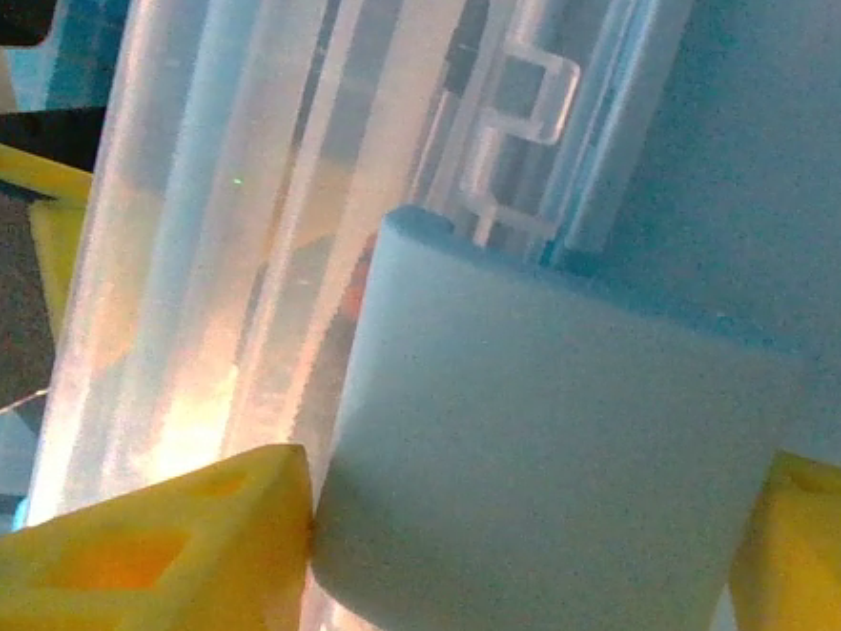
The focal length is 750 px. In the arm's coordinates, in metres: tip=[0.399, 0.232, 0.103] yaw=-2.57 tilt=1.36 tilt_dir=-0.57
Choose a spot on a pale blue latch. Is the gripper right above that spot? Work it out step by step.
Pale blue latch: at (561, 450)
Going straight down, the gripper lands at: (517, 486)
Offset right in the image ≈ 0.018 m
Offset up in the image ≈ -0.002 m
Image right, in the arm's axes = (cos(yaw), sin(yaw)) = (cos(-2.57), sin(-2.57)) = (-0.841, -0.541)
Image up, in the arm's axes = (-sin(yaw), cos(yaw)) = (0.541, -0.841)
Move = offset right × image right + offset up × image up = 0.018 × (-0.841, -0.541) + (-0.002) × (0.541, -0.841) = (-0.016, -0.008) m
New position = tip + move = (0.399, 0.232) + (-0.016, -0.008) = (0.383, 0.224) m
Distance to move = √((-0.016)² + (-0.008)²) = 0.018 m
Lined up (within 0.02 m)? 0.018 < 0.02, so yes
